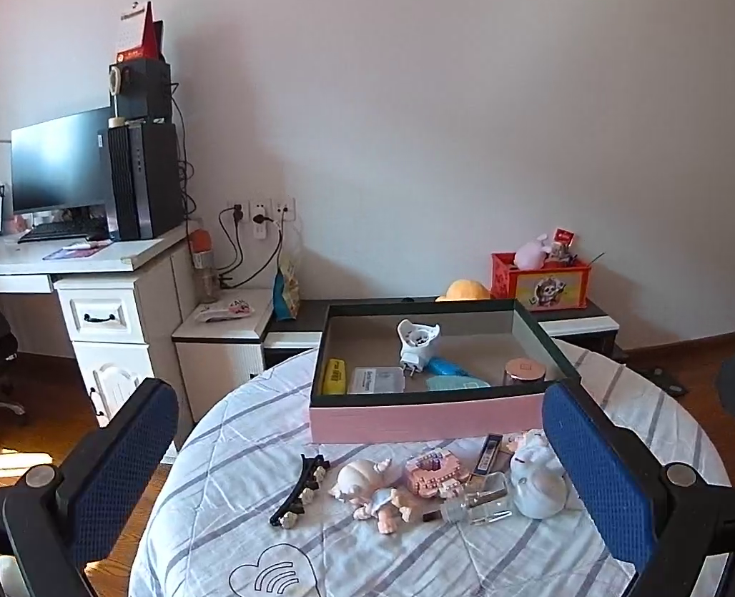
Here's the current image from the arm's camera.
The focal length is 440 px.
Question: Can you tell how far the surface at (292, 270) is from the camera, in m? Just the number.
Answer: 1.514

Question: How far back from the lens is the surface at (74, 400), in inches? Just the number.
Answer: 62.2

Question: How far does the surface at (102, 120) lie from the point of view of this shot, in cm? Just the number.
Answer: 126.0

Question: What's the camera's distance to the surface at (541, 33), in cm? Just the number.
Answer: 133.1

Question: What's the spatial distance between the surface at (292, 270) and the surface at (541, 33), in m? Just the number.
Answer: 1.283

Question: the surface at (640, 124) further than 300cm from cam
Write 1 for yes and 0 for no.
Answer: 0

